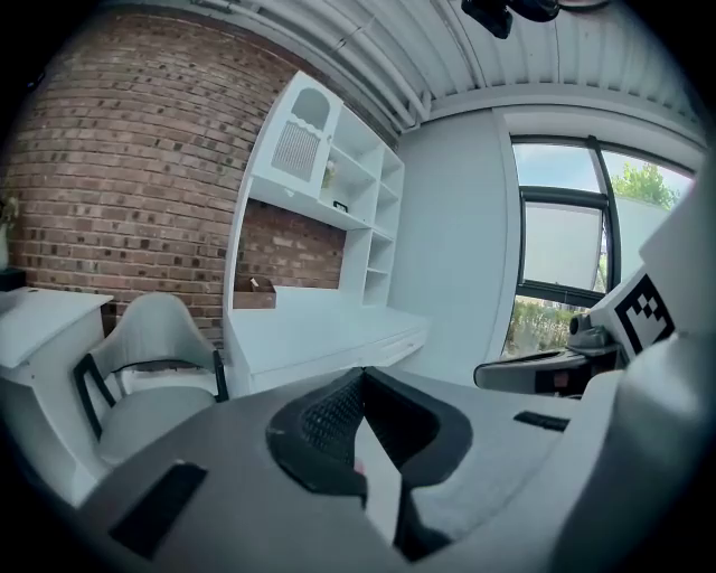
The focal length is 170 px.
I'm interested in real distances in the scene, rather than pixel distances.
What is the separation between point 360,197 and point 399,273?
727 mm

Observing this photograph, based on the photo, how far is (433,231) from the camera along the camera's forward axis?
1.299 meters

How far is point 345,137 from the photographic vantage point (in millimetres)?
913

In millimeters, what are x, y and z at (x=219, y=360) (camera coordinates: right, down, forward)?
(-449, 244, 430)

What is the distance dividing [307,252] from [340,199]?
43.1 centimetres

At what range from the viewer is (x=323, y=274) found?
1.162 m

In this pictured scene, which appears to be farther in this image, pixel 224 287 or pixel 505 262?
pixel 505 262

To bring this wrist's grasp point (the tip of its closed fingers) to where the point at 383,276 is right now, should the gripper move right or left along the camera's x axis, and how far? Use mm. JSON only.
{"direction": "right", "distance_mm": 176}

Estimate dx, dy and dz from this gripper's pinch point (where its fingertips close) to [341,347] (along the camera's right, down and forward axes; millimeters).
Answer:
(-57, 125, 359)

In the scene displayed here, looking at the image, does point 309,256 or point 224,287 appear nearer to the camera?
point 224,287

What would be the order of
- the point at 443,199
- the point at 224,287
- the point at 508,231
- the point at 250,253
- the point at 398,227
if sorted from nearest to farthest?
the point at 224,287 → the point at 250,253 → the point at 508,231 → the point at 443,199 → the point at 398,227

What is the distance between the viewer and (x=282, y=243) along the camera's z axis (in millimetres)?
916

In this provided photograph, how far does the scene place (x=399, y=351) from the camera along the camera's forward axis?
74.8 centimetres

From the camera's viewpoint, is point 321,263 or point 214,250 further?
point 321,263

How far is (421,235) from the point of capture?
1361 millimetres

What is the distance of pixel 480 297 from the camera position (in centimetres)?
107.2

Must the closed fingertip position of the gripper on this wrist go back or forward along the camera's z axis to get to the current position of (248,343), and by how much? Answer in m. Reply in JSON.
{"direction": "forward", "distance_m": 0.258}

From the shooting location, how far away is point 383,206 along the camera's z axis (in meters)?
1.259

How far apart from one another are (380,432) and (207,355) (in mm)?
705

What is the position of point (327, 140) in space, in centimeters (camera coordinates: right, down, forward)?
(-15.0, -69.4, 65.3)

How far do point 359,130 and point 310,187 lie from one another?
2.102 ft

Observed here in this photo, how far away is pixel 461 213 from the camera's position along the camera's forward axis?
1.162 meters

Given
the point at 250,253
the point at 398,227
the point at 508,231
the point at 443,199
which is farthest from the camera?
the point at 398,227

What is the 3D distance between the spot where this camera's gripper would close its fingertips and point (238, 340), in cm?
41.0

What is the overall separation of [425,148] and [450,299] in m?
1.483

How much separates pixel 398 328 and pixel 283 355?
534 millimetres

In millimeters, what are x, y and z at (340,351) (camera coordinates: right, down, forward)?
(-50, 185, 452)
